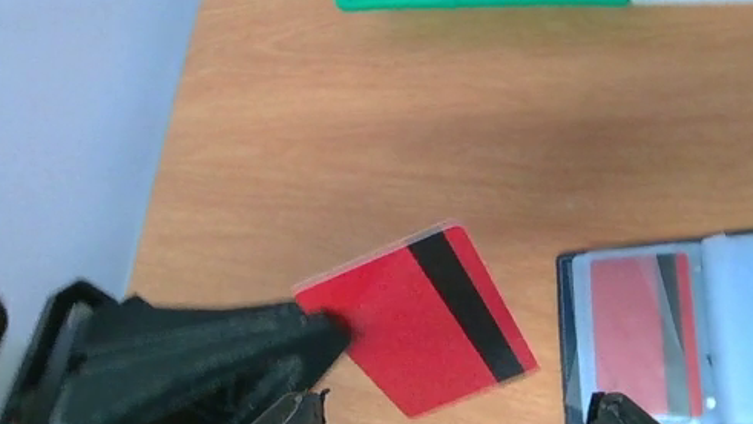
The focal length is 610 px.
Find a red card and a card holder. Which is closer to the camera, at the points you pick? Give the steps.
Red card: at (436, 335), depth ≈ 19.3 cm
Card holder: at (743, 332), depth ≈ 30.1 cm
Compare the depths: 19.3 < 30.1
Closer to the camera: red card
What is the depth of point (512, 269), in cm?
38.7
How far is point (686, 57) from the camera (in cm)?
35.8
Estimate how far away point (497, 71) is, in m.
0.427
